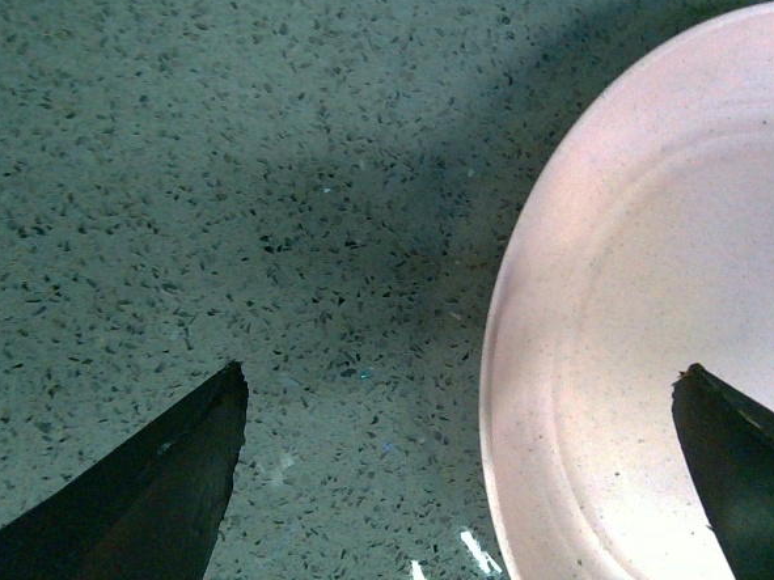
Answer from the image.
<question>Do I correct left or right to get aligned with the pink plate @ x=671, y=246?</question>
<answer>right</answer>
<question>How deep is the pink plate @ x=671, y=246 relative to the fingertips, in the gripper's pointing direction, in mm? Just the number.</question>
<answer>69</answer>
